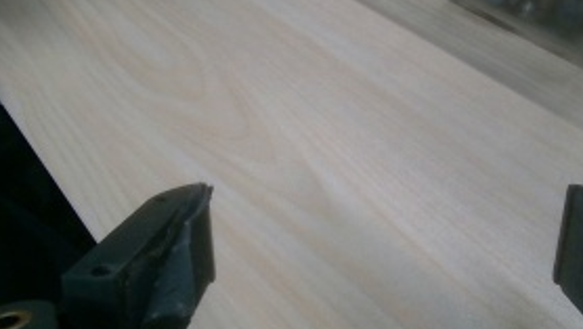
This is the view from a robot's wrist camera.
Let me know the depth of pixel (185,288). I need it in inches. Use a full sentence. The range from the camera to pixel (185,288) is 3.4 inches.
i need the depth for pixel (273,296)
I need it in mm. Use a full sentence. The distance between the lens and pixel (273,296) is 138 millimeters.
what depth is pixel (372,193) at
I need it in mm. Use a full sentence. Relative to the camera, pixel (372,193) sits at a depth of 145 millimeters.
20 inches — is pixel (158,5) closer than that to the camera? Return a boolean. True
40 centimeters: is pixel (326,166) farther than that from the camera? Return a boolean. False
